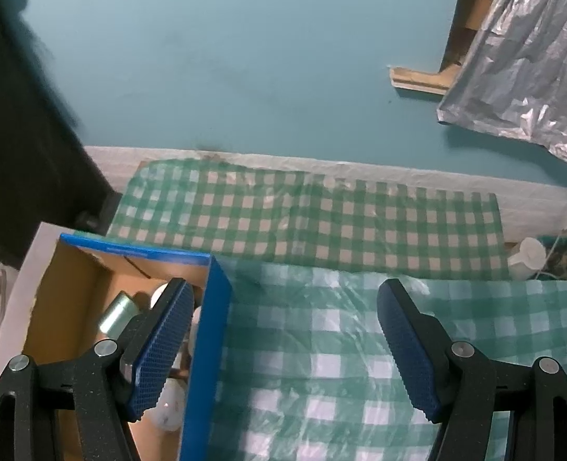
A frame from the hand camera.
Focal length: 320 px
Input: Which is nearer to us in this shot, the spot at pixel (245,179) or the spot at pixel (249,334)?
Output: the spot at pixel (249,334)
Input: Roughly how far is the spot at pixel (245,179) from the spot at pixel (481,99) in the actual scene? No need to be exact.
Output: 658 mm
Input: Estimate the distance from the camera to the spot at pixel (280,164). No need to be exact.
Output: 910 mm
Input: Between the spot at pixel (303,203) and the spot at pixel (100,119), what's the distance? No need to be exact.
Output: 690 mm
